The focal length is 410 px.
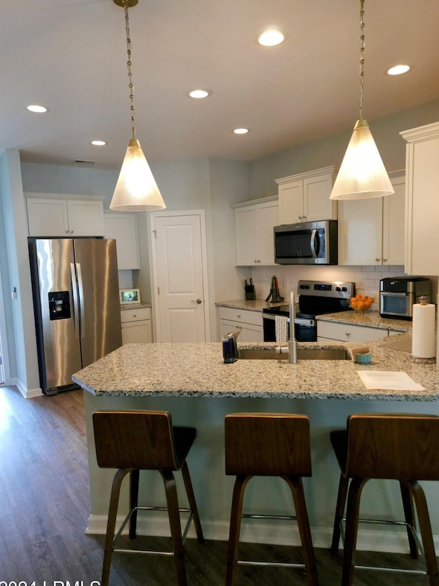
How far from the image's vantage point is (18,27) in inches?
84.7

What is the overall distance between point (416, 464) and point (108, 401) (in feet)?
5.01

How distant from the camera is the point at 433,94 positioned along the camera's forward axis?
3.31m

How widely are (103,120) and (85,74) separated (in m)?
0.90

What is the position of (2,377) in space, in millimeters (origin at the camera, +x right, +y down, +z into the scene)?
(-2709, 1052, 5161)

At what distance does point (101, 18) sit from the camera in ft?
6.87

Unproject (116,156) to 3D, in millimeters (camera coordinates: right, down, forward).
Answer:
(-1203, -1589, 4863)

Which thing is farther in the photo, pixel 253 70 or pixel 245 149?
pixel 245 149

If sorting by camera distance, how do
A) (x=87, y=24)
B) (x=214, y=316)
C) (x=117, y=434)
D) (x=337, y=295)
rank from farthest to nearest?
(x=214, y=316) → (x=337, y=295) → (x=87, y=24) → (x=117, y=434)

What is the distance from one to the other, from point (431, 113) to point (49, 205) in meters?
4.06

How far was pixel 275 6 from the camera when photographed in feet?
6.69

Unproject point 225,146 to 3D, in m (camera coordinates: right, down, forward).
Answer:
(0.06, -1.63, 4.62)

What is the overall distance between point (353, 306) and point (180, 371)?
244 centimetres

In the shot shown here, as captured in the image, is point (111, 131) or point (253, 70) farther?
point (111, 131)

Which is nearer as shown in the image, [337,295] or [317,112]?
[317,112]

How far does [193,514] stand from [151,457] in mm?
579

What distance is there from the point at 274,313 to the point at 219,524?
8.11 feet

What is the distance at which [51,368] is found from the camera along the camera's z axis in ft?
15.1

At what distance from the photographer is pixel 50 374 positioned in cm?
462

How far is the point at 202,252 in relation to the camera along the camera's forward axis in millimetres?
5209

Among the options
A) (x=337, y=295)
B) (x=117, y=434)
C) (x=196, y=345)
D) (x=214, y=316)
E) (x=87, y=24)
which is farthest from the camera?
(x=214, y=316)

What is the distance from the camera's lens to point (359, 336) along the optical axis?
3.54m

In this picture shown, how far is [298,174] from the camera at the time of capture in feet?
14.2
